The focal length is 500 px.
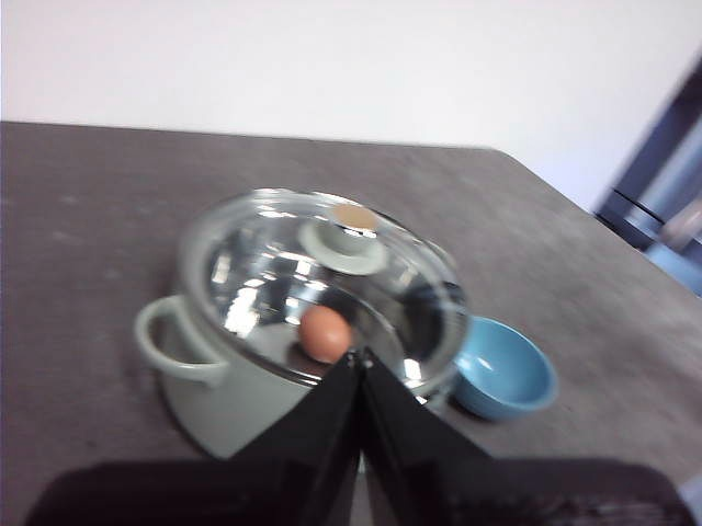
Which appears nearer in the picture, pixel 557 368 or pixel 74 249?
pixel 74 249

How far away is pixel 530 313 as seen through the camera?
2.263 ft

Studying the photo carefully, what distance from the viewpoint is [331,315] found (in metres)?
0.457

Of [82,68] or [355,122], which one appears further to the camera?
[355,122]

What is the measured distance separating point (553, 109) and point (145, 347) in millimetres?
1171

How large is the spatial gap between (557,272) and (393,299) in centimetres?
42.7

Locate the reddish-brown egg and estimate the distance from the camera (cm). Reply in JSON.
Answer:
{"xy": [326, 332], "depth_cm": 44.3}

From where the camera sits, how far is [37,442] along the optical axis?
0.363 metres

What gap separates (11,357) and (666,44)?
1.495 metres

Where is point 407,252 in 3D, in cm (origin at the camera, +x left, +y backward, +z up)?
(-4.7, -48.0, 1.1)

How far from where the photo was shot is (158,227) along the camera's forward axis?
0.594 metres

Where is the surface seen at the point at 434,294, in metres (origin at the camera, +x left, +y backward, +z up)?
(-0.070, -0.458, -0.028)

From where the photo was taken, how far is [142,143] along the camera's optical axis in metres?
0.731

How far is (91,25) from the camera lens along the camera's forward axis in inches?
26.09

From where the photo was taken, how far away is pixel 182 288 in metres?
0.349

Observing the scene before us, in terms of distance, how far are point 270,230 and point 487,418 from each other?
0.913ft

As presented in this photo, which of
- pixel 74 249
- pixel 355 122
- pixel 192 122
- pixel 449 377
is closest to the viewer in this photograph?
pixel 449 377

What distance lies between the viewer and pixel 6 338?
42.1 cm
